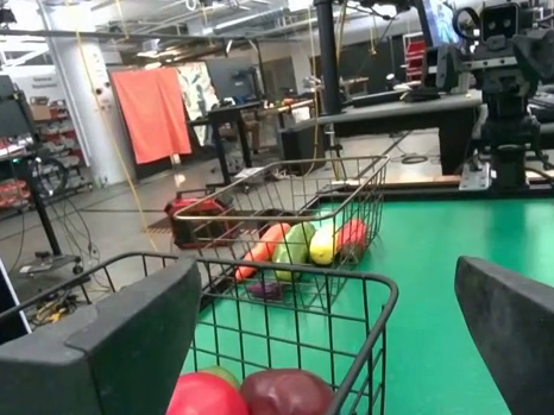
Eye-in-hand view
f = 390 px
The gripper-frame move from the fingertips to the red fruit @ (283, 391) is 0.7 inches to the left, 5.7 inches down and 3.9 inches forward.
